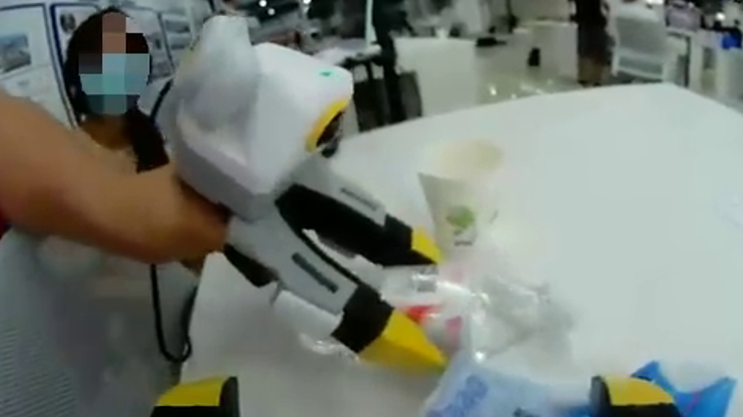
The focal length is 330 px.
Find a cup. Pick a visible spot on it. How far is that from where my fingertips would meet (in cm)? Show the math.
Where the fingertips would meet: pixel (439, 371), depth ~ 12.8 cm
Cup: pixel (465, 180), depth ~ 23.2 cm
Forward = object depth - fingertip depth = 23.2 - 12.8 = 10.4 cm
Right of the fingertips ~ 2.7 cm
Down from the fingertips ~ -9.5 cm
Distance = sqrt(forward**2 + right**2 + down**2) = sqrt(10.4**2 + 2.7**2 + (-9.5)**2) = 14.3 cm
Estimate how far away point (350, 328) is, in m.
0.150
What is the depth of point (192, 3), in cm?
280.7
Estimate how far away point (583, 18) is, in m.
2.564
